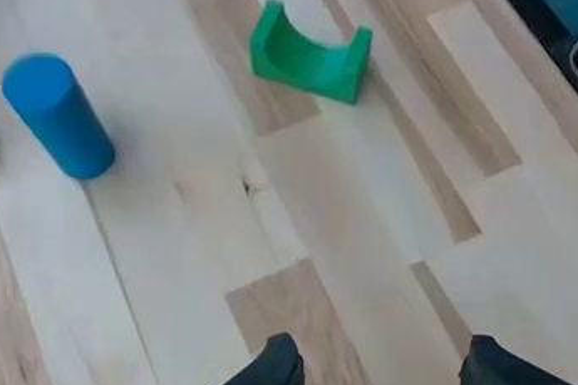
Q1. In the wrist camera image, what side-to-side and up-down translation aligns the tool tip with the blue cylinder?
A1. Left: 13.3 cm, up: 5.1 cm.

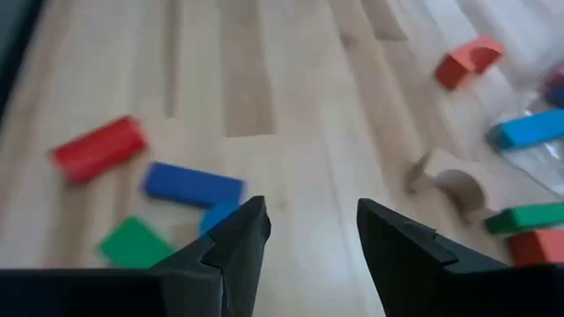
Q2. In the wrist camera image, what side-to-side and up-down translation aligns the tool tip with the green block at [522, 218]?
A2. Right: 16.2 cm, down: 5.9 cm.

